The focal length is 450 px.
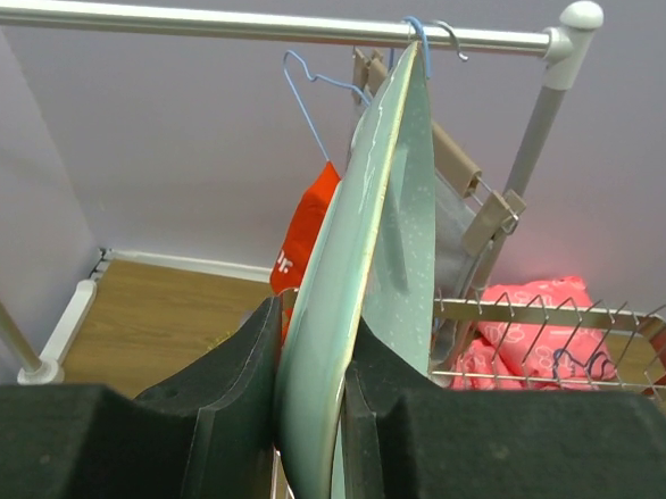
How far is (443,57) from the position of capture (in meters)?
0.580

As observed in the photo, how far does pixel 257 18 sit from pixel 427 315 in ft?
0.815

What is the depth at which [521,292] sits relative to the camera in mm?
785

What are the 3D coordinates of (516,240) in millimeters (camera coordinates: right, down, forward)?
(322, -16, 782)

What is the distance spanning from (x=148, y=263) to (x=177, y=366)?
0.829ft

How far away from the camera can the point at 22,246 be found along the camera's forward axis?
684 millimetres

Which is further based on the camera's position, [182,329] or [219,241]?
[219,241]

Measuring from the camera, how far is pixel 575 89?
0.592 meters

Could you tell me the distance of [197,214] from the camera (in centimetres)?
81.9

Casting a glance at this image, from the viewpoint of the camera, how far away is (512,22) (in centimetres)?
54.3

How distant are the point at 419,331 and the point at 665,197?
26.37 inches

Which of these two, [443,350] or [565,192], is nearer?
[443,350]

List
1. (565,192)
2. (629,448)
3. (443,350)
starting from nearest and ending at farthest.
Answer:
(629,448)
(443,350)
(565,192)

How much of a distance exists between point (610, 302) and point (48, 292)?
104.8 cm

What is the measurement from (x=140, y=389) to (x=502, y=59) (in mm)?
713

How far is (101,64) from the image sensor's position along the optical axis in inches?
24.91

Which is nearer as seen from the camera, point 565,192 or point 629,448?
point 629,448

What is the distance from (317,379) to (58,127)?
788mm

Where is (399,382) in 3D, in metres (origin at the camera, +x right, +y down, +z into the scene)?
(0.012, 0.024, 0.081)

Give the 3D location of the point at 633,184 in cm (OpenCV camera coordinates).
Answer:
(46.1, -9.9, 68.1)

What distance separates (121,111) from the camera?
685mm

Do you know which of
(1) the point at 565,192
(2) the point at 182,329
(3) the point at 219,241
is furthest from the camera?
(3) the point at 219,241

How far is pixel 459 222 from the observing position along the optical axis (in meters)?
0.373
